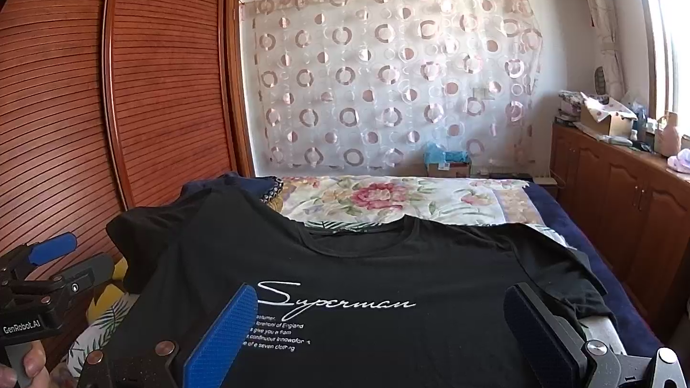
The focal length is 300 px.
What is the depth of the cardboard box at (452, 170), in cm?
197.0
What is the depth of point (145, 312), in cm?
24.8
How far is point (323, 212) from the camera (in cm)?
121.4
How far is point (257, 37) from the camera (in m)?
1.91
